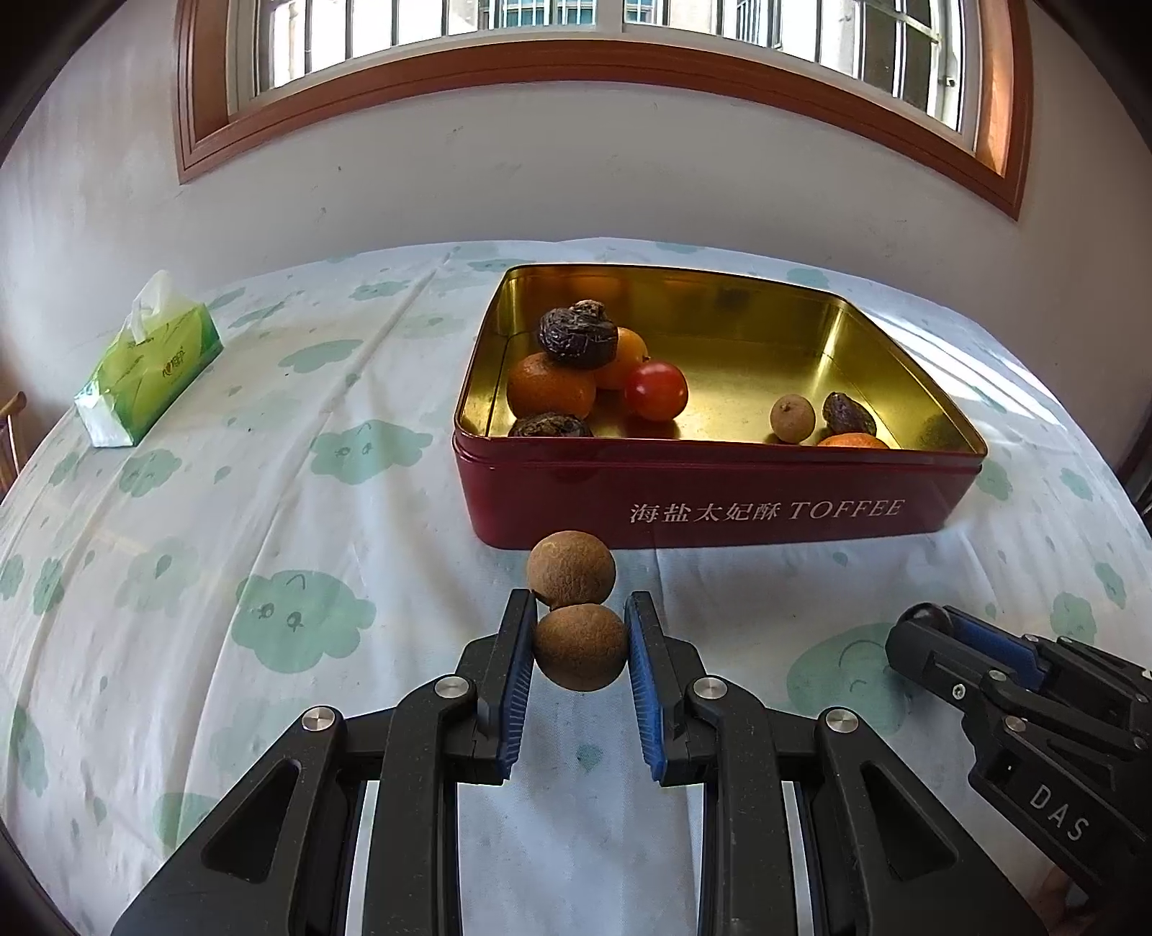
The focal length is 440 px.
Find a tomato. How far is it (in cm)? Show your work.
Position in the image: (654, 388)
Endpoints: (623, 391), (687, 391)
Apparent size = 687 - 623 = 64 px
Actual size: about 3.1 cm
Distance = focal length * actual size / apparent size = 440 * 3.1 / 64 = 21.3 cm
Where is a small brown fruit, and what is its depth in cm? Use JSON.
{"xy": [582, 641], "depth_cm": 10.2}
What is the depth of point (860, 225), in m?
0.49
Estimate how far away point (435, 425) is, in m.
0.21
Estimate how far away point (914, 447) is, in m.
0.20
